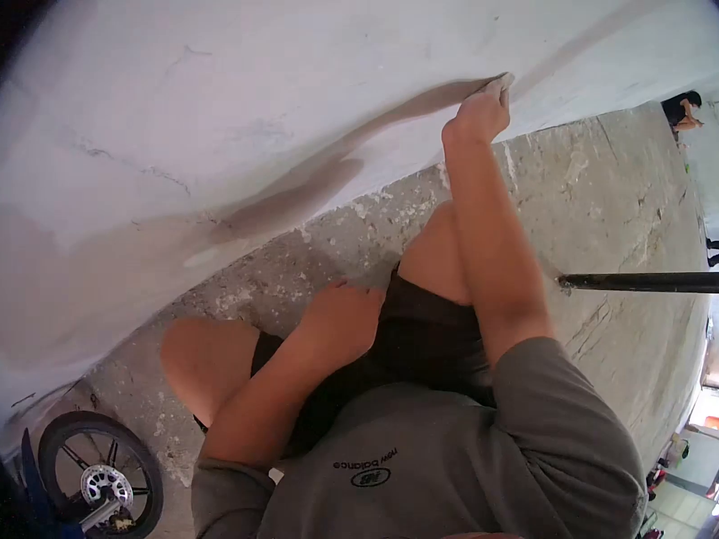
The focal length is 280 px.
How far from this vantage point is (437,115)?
367 mm

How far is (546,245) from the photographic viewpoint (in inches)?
33.89

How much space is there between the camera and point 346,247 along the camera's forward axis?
0.73 meters

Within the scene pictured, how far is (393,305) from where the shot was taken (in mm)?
425

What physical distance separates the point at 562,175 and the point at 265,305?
1.22 meters

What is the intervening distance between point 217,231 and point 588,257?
4.329ft

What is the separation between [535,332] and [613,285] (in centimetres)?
88.8

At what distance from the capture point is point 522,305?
25.1 cm

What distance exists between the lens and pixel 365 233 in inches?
29.49

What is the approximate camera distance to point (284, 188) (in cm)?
39.6

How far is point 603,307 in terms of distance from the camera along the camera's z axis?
0.92m

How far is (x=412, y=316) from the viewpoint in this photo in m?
0.40

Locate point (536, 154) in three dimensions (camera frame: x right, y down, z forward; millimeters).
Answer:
(679, -461, 857)

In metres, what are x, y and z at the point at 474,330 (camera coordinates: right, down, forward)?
(0.150, 0.080, 0.338)

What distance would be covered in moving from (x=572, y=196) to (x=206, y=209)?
1278 millimetres

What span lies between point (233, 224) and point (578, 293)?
120.9cm

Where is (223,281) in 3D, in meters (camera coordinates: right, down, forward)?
(-0.358, 0.030, 0.669)
